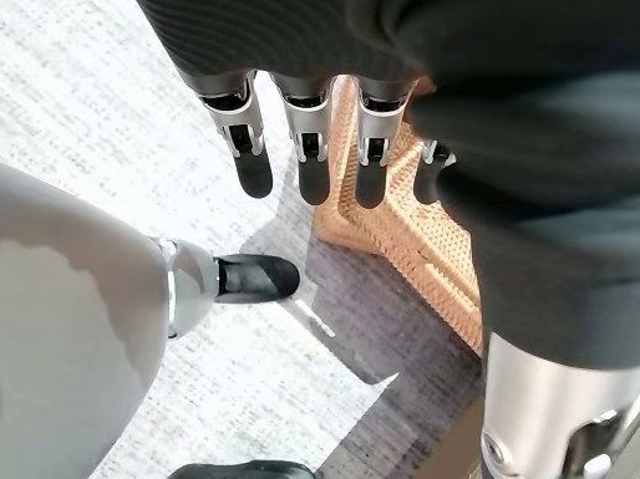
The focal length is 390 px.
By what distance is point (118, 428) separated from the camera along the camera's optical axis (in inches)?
6.00

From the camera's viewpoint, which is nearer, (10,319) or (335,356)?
(10,319)

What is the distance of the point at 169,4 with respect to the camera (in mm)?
75

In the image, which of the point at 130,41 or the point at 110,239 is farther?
the point at 130,41

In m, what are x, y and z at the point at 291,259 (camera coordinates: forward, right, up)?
(0.569, -0.041, -0.030)

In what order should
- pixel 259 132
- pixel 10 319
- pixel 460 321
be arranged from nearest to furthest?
1. pixel 10 319
2. pixel 259 132
3. pixel 460 321

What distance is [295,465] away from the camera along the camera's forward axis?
0.513 meters

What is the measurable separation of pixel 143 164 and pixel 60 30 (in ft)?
0.667

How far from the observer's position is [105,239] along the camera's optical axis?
6.03 inches

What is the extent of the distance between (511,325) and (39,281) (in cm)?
12.6

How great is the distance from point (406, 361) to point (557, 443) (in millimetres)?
543

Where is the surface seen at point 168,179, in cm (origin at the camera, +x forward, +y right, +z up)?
(55.3, -20.7, 8.0)

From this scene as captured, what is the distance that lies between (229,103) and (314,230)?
0.453 m

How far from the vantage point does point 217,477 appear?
47.5 cm

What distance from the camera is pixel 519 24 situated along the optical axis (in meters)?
0.046

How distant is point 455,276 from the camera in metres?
0.383

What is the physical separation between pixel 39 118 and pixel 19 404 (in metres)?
0.547

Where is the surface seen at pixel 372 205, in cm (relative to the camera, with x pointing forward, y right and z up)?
(19.6, 2.7, 1.7)

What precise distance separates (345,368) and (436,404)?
159 mm

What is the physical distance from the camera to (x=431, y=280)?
42.7 cm

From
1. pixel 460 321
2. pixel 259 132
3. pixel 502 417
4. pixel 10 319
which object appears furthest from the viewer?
pixel 460 321

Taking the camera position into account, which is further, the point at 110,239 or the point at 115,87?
the point at 115,87

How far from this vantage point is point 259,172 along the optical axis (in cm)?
17.7
